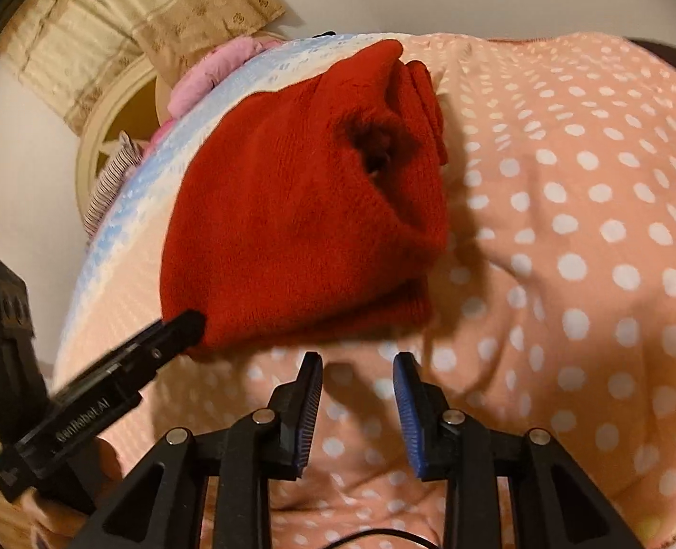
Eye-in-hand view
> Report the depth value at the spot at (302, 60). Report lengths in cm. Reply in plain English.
The range from the camera to the spot at (302, 60) is 49.1 cm.
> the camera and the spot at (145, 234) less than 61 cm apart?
Yes.
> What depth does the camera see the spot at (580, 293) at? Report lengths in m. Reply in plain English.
Along the camera's viewing axis, the spot at (580, 293) is 0.072 m out.
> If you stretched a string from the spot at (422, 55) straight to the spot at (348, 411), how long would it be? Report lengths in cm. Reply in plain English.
The straight-line distance between the spot at (422, 55) and the spot at (348, 411) is 36.8 cm.
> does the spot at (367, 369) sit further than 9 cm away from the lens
Yes.
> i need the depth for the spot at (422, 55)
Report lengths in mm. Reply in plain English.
The camera is separated from the spot at (422, 55) by 269 mm.
